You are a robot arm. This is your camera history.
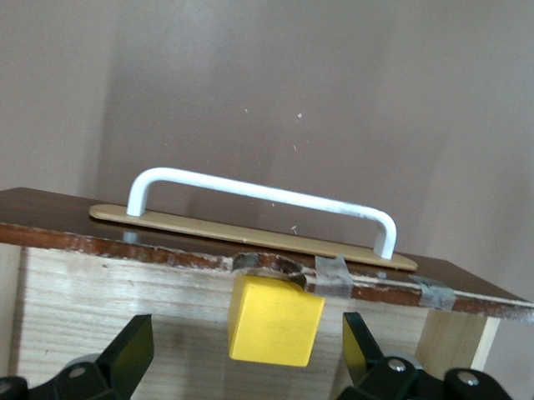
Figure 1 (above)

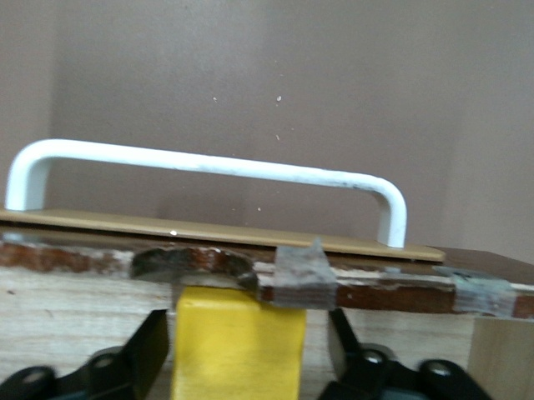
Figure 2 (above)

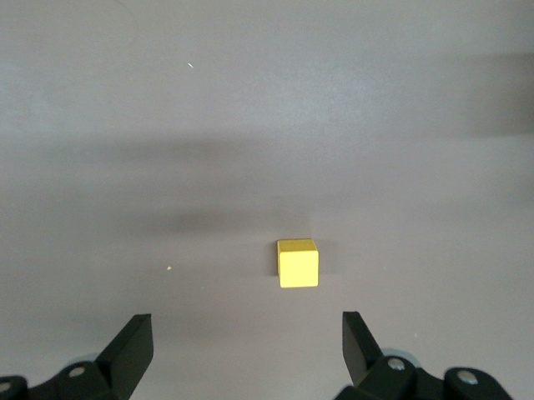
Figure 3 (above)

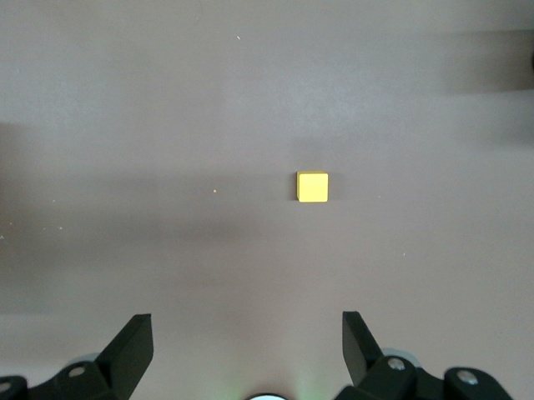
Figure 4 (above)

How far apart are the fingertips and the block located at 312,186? roughly 41.5 centimetres
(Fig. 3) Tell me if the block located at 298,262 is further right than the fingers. yes
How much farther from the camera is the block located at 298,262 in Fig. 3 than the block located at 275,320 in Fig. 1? 22.8 centimetres
